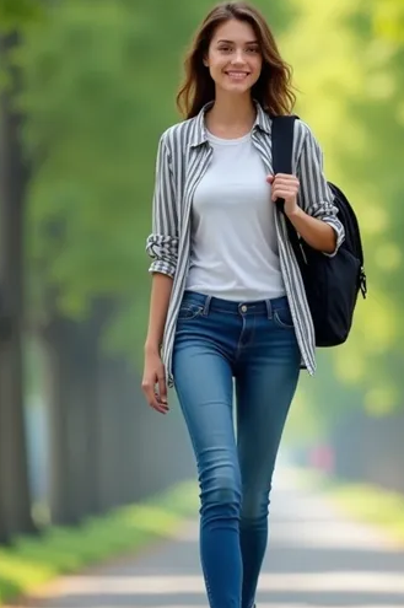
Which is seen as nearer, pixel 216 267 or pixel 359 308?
pixel 216 267

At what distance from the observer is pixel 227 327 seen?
7625mm

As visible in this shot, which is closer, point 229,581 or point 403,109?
point 229,581

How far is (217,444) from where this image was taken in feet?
24.5

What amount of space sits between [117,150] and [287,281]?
1832 cm

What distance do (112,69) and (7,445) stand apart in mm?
4565

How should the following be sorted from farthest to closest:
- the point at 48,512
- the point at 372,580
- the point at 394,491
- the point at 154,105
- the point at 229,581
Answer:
the point at 394,491 > the point at 48,512 > the point at 154,105 > the point at 372,580 > the point at 229,581

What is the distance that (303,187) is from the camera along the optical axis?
780 cm

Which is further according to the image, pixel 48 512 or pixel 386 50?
pixel 48 512

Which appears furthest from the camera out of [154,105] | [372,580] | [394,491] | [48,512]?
[394,491]

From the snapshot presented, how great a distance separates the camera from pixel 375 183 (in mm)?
31624

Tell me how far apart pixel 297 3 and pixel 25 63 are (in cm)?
759

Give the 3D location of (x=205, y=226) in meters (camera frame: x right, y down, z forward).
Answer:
(0.01, -0.25, 7.67)

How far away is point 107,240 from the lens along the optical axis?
101 ft

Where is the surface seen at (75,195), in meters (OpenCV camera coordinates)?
(-1.52, -1.30, 28.40)

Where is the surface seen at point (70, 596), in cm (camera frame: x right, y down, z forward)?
(-95, 212, 1712)

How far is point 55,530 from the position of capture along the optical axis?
3184 centimetres

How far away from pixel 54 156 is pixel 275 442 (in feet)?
61.9

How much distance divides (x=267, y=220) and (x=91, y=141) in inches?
723

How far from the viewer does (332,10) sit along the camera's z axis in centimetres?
3012

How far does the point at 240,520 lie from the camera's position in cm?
780

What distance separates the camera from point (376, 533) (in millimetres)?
35742

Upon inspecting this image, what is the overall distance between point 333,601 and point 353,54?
15.4 metres
